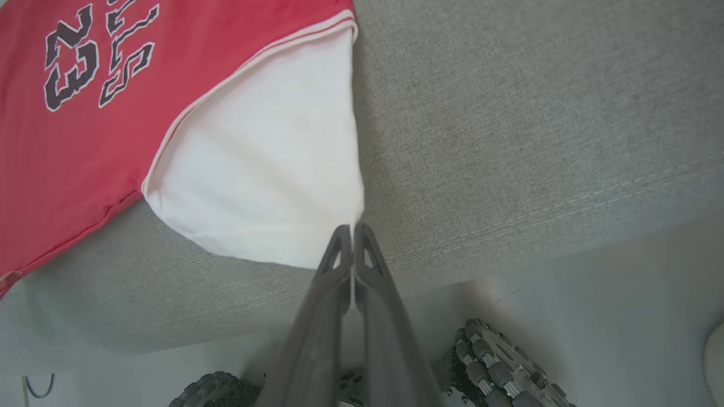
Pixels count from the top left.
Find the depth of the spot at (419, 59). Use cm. 15.0
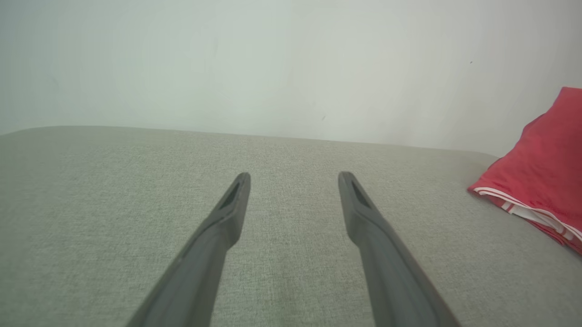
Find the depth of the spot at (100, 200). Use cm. 20.1
